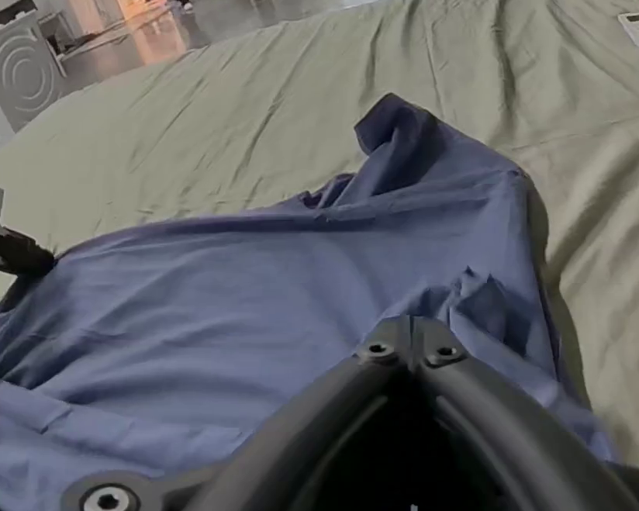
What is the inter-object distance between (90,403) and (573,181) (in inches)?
18.23

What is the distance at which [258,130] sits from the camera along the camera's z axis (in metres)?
0.614

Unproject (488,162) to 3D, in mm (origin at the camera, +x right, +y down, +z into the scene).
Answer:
(156, -83, 381)

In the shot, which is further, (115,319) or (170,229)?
(170,229)

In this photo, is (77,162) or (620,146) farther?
(77,162)

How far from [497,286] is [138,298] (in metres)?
0.334

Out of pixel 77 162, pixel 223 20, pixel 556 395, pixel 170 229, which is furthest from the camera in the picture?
pixel 223 20

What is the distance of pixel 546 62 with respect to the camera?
19.18 inches

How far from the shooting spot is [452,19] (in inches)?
27.52

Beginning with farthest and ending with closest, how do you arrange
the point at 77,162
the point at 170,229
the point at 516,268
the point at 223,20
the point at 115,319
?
the point at 223,20
the point at 77,162
the point at 170,229
the point at 115,319
the point at 516,268

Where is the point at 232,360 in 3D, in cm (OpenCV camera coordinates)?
(-6.9, 8.4, 34.5)

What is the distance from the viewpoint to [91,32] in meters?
6.489

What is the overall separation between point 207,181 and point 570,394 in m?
0.472

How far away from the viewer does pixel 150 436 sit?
0.302m

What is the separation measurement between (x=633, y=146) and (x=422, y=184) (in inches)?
8.31

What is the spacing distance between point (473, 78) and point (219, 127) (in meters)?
0.391

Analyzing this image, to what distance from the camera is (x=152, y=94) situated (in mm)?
939

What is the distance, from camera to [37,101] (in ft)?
8.121

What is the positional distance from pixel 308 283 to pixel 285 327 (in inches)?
1.79

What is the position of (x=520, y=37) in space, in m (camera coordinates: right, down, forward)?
(0.305, -0.327, 0.563)

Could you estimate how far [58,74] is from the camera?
259.2 centimetres

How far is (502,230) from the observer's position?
318 mm

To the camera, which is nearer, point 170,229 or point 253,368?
point 253,368
